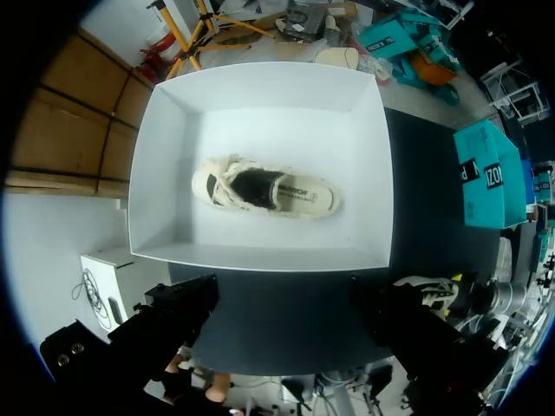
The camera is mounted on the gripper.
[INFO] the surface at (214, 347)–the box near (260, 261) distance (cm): 32.8
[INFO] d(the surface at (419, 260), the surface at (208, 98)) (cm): 59.2
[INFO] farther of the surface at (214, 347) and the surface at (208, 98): surface at (214, 347)
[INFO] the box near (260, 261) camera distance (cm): 24.2
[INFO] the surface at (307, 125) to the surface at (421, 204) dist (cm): 31.9
